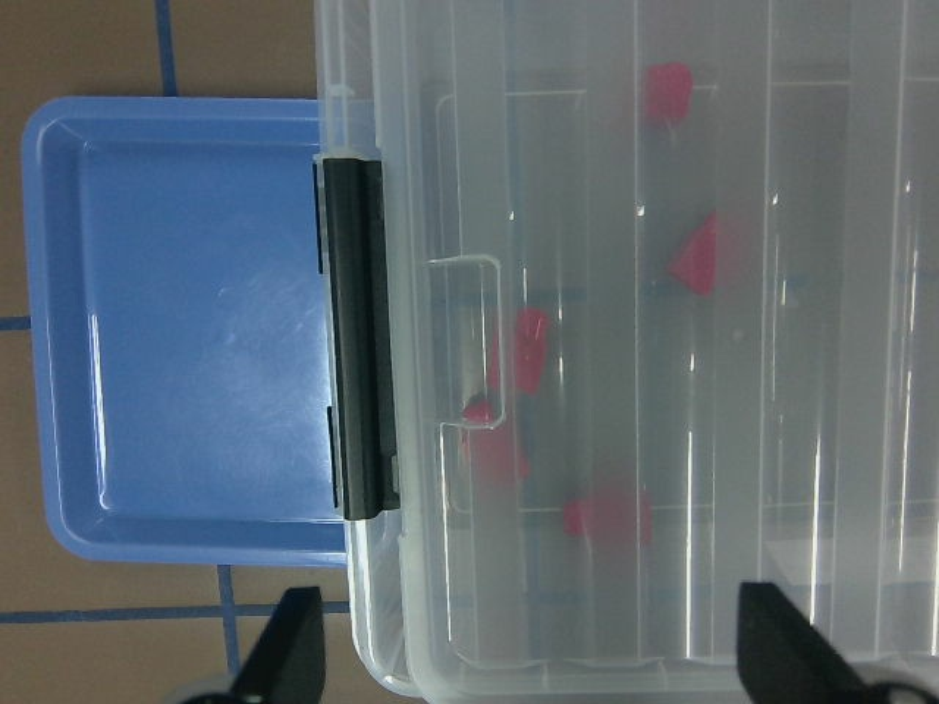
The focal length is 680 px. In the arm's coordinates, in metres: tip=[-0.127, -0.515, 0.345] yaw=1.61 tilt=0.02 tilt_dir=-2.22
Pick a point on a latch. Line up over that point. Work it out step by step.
Latch: pixel (360, 338)
Going straight down, the gripper lands at: (500, 385)
Error right in the picture ~ -0.069 m
Error up in the picture ~ 0.050 m
Picture right, in the arm's axes = (cos(yaw), sin(yaw)) = (cos(1.61), sin(1.61)) = (-0.039, 0.999)
Picture up, in the arm's axes = (-sin(yaw), cos(yaw)) = (-0.999, -0.039)
Move = error right * picture right + error up * picture up = -0.069 * (-0.039, 0.999) + 0.050 * (-0.999, -0.039) = (-0.047, -0.071) m
New position = tip + move = (-0.127, -0.515) + (-0.047, -0.071) = (-0.174, -0.586) m
Length of the move = sqrt((-0.047)**2 + (-0.071)**2) = 0.085 m
Lined up to begin with (within 0.02 m)? 0.085 >= 0.02, so no
